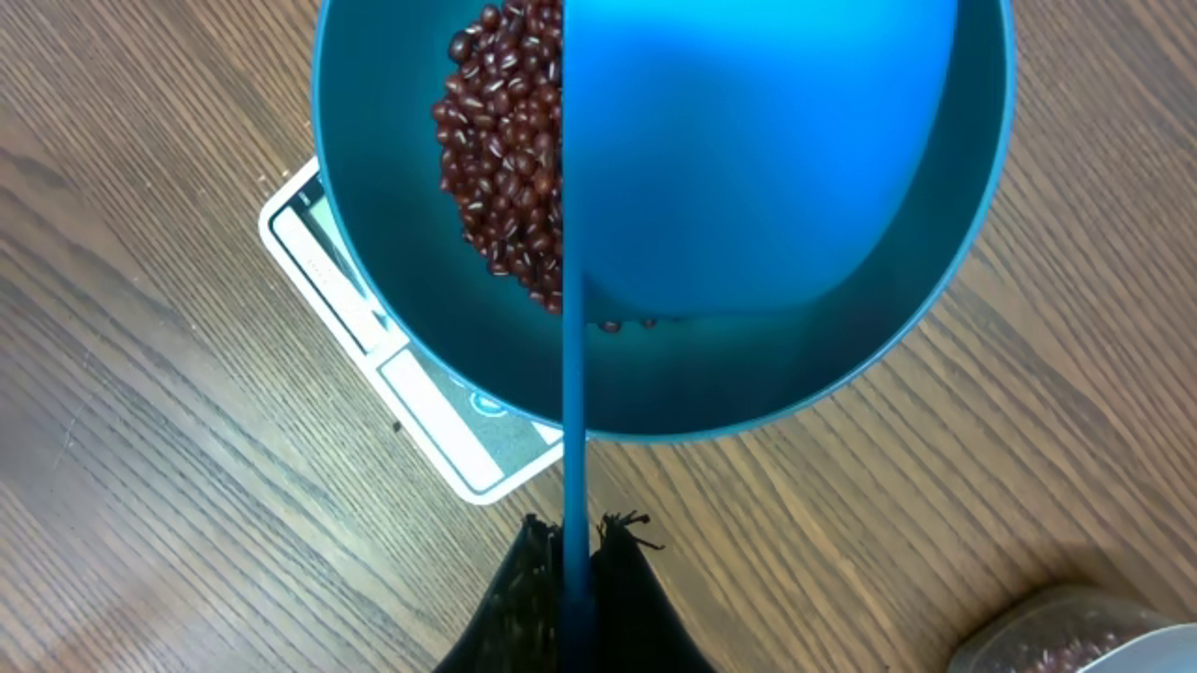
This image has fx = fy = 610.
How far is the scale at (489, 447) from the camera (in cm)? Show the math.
Actual size ≈ 15.2 cm
Opposite edges: (270, 198), (525, 480)
Apparent size = √((525 − 270)² + (480 − 198)²) = 380 px
Distance from the camera = focal length × actual size ÷ apparent size = 610 × 15.2 ÷ 380 = 24.4 cm
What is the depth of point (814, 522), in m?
0.256
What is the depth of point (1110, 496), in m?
0.246
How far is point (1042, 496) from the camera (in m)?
0.248
